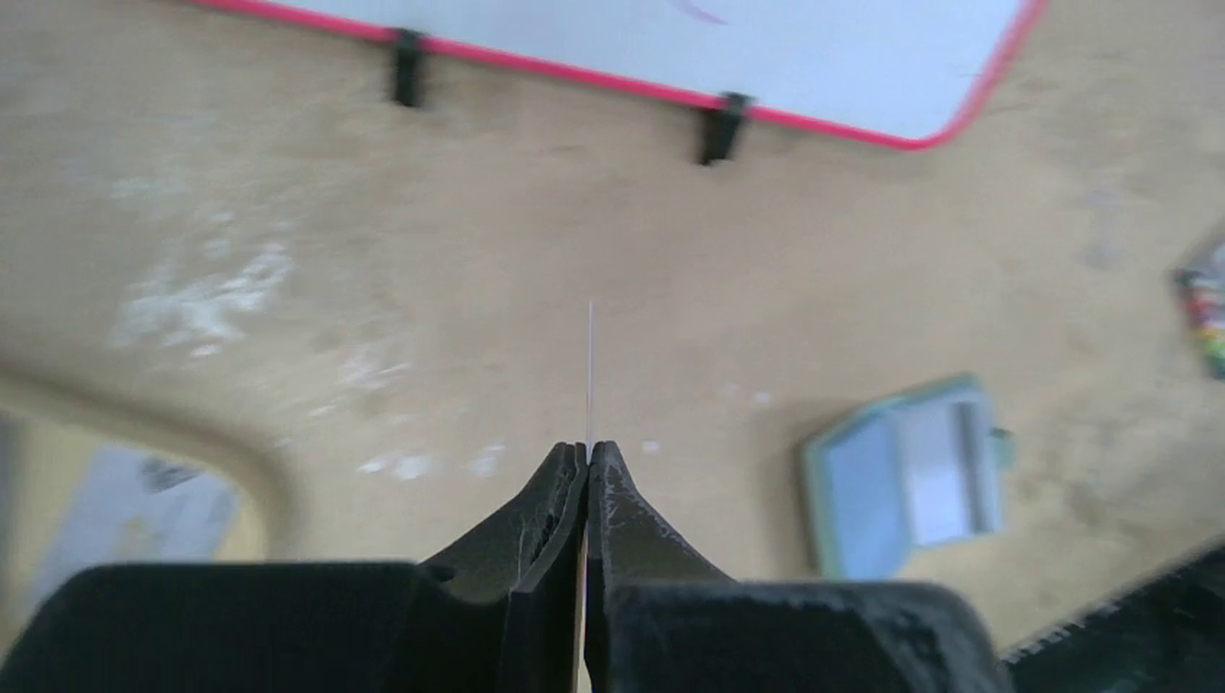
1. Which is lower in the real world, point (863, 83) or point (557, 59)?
point (557, 59)
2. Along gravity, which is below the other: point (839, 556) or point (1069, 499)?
point (1069, 499)
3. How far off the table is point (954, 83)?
about 0.066 m
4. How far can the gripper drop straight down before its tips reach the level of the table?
about 0.174 m
